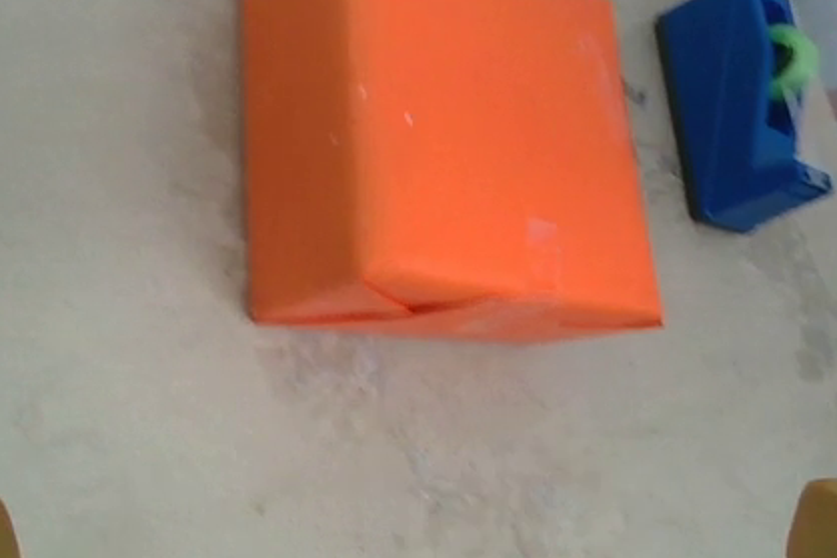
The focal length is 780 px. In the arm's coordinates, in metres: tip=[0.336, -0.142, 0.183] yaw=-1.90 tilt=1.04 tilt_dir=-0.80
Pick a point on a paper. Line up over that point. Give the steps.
Paper: at (437, 143)
Where the gripper would land: (28, 554)
Offset right in the picture ≈ 0.085 m
Offset up in the picture ≈ 0.126 m
Picture right, in the arm's axes = (cos(yaw), sin(yaw)) = (cos(-1.90), sin(-1.90)) = (-0.323, -0.946)
Picture up, in the arm's axes = (-sin(yaw), cos(yaw)) = (0.946, -0.323)
Move = offset right × picture right + offset up × picture up = 0.085 × (-0.323, -0.946) + 0.126 × (0.946, -0.323) = (0.092, -0.121) m
Target = tip + move = (0.336, -0.142) + (0.092, -0.121) = (0.428, -0.263) m
Length of the move = √(0.092² + (-0.121)²) = 0.152 m
Lined up already (within 0.02 m)? 0.152 ≥ 0.02, so no
